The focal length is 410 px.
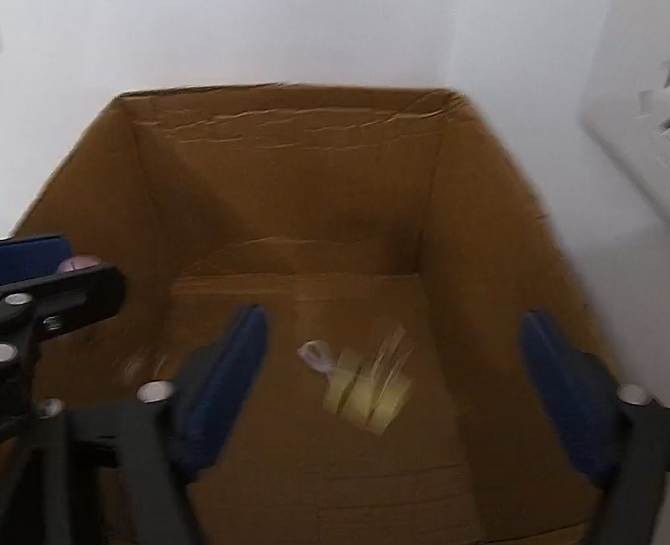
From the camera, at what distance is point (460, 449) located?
296mm

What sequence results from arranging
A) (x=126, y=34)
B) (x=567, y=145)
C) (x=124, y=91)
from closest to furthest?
(x=567, y=145) < (x=126, y=34) < (x=124, y=91)

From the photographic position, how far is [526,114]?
18.7 centimetres

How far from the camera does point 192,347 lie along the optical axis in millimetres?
366

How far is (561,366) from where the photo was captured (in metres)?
0.079

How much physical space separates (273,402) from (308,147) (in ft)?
0.699

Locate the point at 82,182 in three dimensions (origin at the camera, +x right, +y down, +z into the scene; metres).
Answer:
(-0.174, -0.052, 0.233)

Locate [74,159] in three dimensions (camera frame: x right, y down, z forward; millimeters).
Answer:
(-175, -65, 222)

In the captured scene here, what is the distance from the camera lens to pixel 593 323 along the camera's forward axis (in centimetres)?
13.8

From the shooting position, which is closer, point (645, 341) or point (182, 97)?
point (645, 341)

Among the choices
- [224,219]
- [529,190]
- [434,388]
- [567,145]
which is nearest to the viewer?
[567,145]

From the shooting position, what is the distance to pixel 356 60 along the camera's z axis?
0.276 metres

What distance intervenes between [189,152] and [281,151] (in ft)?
0.260

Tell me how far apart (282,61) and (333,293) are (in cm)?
22.4

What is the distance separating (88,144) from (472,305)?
0.956 ft

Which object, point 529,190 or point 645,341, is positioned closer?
point 645,341

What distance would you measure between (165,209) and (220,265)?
3.37 inches

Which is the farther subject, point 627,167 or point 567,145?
point 567,145

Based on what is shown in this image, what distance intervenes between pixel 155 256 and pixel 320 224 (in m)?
0.161

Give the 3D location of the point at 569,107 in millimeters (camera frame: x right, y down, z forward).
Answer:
(103, -70, 146)

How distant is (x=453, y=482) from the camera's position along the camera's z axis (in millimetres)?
279

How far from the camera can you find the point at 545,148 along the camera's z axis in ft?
0.569

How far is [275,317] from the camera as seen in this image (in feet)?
1.274
